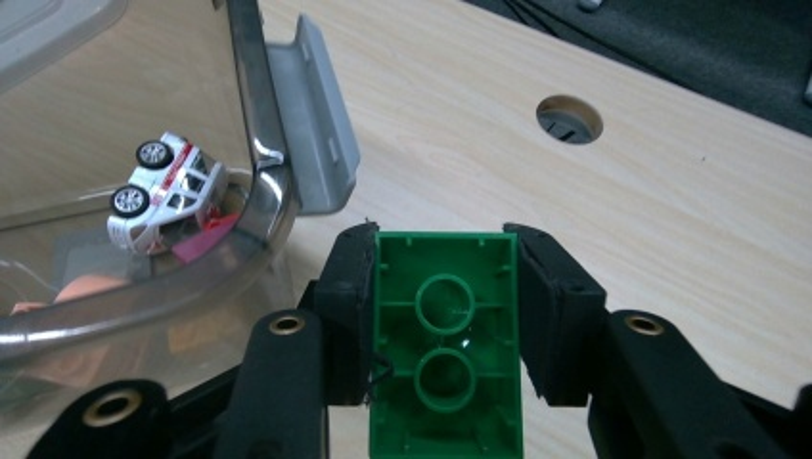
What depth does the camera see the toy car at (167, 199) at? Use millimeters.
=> 206 mm
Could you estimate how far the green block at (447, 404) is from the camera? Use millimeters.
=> 77 mm
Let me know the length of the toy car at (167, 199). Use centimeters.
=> 5.9 cm
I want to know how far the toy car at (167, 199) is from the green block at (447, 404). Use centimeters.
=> 18.6 cm
